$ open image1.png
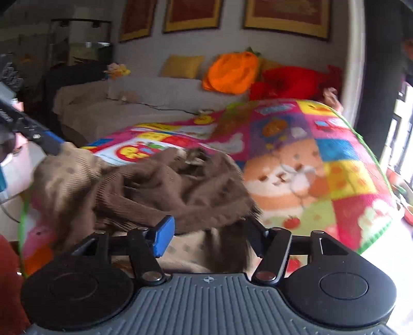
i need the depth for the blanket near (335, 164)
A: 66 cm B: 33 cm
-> B
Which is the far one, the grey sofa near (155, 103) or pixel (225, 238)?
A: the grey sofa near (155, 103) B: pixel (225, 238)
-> A
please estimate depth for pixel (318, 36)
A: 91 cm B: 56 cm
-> A
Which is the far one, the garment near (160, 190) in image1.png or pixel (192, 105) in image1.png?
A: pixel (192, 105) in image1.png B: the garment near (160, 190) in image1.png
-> A
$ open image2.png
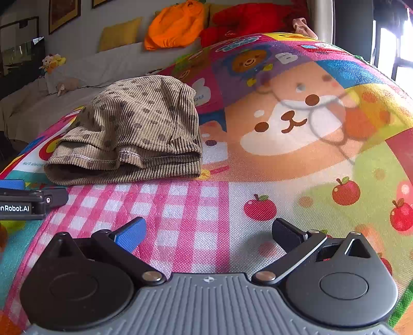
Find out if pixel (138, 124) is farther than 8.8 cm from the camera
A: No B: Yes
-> B
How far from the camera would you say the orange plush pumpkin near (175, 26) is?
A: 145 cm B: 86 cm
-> B
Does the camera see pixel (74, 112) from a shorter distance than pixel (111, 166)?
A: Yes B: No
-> B
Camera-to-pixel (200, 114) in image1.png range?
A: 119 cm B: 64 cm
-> A
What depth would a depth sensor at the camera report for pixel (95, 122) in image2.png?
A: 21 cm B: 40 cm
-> A
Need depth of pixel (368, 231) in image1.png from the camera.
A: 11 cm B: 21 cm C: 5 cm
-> B
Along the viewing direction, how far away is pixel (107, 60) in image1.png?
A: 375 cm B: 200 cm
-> B
